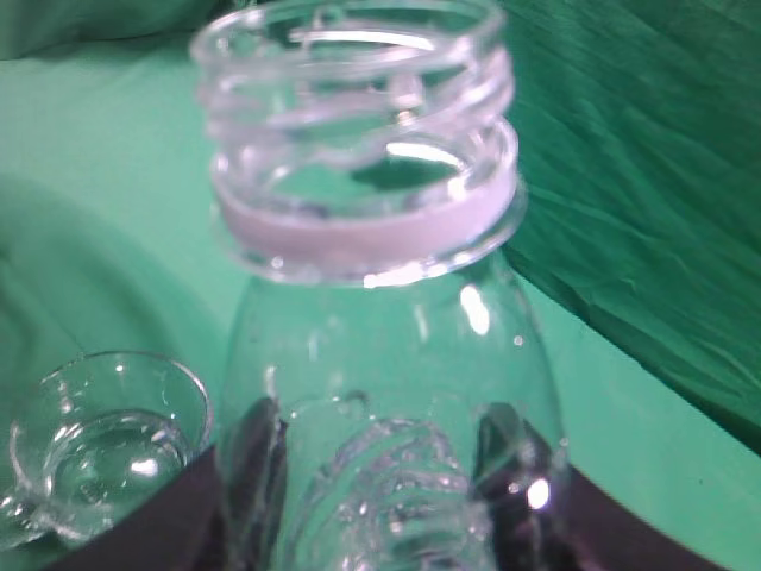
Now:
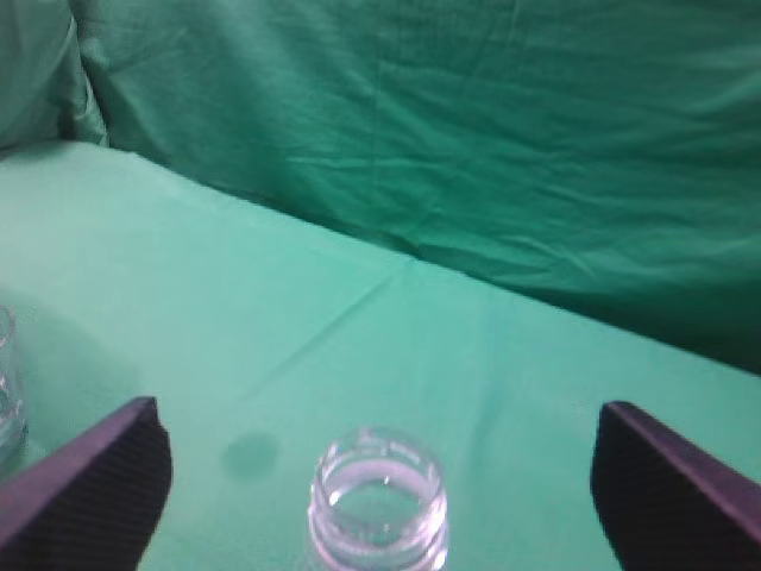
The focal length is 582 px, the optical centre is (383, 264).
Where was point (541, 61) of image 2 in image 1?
out of view
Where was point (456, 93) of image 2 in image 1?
[711, 176]
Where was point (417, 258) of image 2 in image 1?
[586, 321]
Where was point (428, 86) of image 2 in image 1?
[679, 154]
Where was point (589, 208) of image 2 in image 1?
out of view
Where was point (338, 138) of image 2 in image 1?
[538, 164]
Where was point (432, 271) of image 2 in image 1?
[603, 350]
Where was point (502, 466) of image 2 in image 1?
out of view
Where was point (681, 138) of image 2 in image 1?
out of view
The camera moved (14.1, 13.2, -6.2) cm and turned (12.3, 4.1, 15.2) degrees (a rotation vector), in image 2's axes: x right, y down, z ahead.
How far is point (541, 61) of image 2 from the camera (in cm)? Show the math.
Same point in image 1: out of view, so can't triangulate
Depth ≈ 49.8 cm
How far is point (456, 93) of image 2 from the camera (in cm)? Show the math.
Same point in image 1: (711, 176)
Lens distortion: small
Corrected for the turn = (711, 176) rotated by (-12.3, -4.1, -15.2) degrees = (636, 228)
Parallax in x = 636 - 456 = 180 px
Pixels from centre = 636 - 383 = 253 px
Depth = (focal length * move right - pixels from centre * move ahead) / parallax = (582 * 14.1 - 253 * (-6.2)) / 180 = (8206.2 - (-1568.6)) / 180 = 9774.8 / 180 = 54.3 cm
